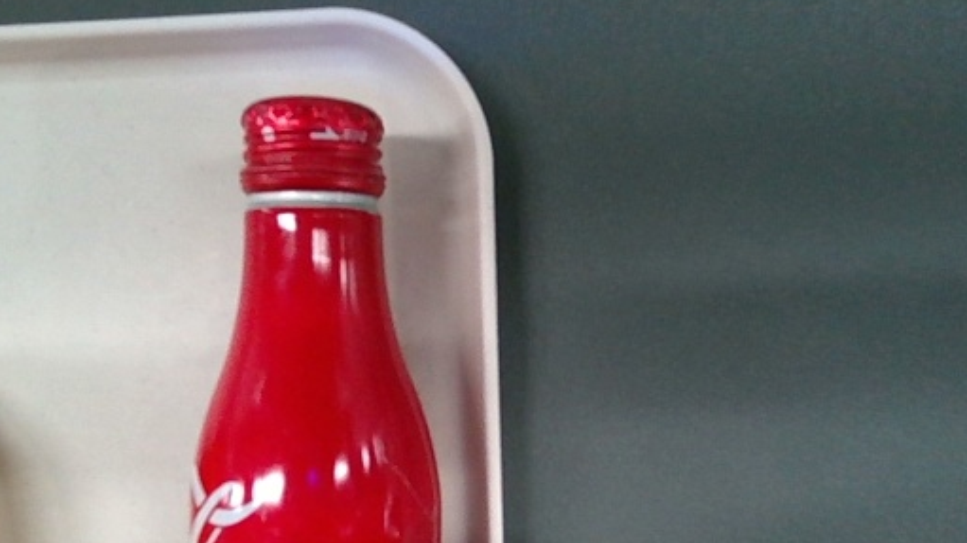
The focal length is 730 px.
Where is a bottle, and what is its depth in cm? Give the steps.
Position in the image: (316, 500)
Edge pixels: (197, 463), (434, 463)
Apparent span = 434 - 197 = 237 px
Real span: about 4.6 cm
Depth = focal length * real span / apparent span = 730 * 4.6 / 237 = 14.2 cm
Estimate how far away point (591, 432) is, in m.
0.184
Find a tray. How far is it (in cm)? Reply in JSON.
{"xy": [40, 205], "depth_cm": 18.1}
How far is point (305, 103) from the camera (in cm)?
13.3
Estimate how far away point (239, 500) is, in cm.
13.3
